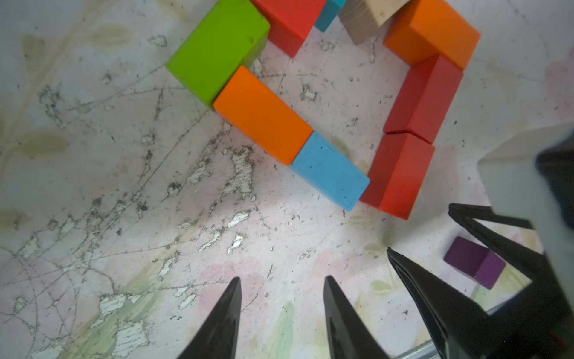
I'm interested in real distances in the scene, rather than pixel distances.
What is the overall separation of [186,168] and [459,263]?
0.877 feet

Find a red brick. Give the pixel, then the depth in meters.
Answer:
[291,22], 0.124 meters

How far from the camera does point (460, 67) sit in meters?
0.156

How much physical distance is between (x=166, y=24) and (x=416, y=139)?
0.195m

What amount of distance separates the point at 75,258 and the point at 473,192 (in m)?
0.354

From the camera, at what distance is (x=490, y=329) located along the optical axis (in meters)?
0.098

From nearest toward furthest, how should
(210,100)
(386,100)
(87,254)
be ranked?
(210,100) < (87,254) < (386,100)

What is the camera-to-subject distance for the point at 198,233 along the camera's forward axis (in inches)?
6.14

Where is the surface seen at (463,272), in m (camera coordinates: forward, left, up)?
(0.196, -0.176, -0.089)

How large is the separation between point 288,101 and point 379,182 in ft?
0.310

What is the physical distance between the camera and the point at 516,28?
199 mm

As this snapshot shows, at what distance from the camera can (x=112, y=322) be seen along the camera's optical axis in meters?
0.150

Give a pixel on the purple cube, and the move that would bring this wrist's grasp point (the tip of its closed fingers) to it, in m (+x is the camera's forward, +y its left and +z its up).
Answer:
(475, 262), offset (0.095, -0.182, -0.027)

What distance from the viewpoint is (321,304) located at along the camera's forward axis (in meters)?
0.187

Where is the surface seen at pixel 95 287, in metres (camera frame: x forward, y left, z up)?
(0.145, 0.135, -0.076)

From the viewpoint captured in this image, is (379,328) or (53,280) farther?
(379,328)

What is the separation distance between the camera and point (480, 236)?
168mm

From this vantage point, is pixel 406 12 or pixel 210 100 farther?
pixel 406 12

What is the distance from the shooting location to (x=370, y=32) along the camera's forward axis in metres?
0.146
